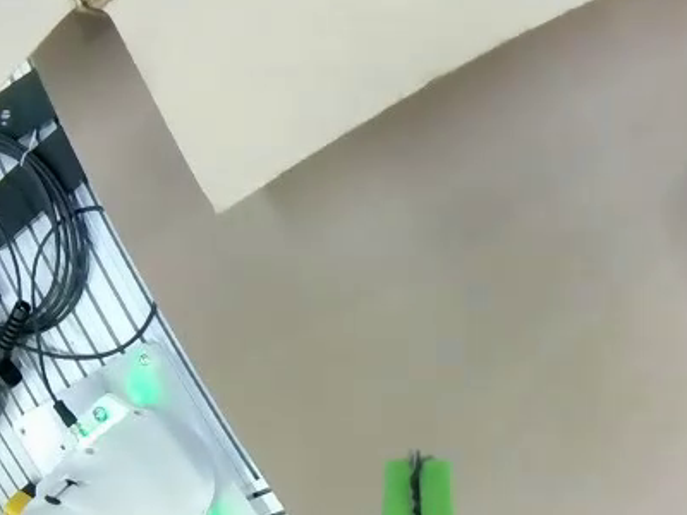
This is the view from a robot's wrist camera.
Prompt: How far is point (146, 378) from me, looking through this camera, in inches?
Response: Roughly 23 in from the viewpoint.

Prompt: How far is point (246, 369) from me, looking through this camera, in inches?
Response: Roughly 16 in from the viewpoint.

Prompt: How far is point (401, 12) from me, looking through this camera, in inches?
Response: Roughly 10 in from the viewpoint.

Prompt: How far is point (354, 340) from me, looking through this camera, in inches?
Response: Roughly 15 in from the viewpoint.

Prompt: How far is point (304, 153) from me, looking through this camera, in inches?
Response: Roughly 11 in from the viewpoint.

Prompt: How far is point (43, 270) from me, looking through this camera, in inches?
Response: Roughly 23 in from the viewpoint.

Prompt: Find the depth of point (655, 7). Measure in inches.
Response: About 13 in from the camera.

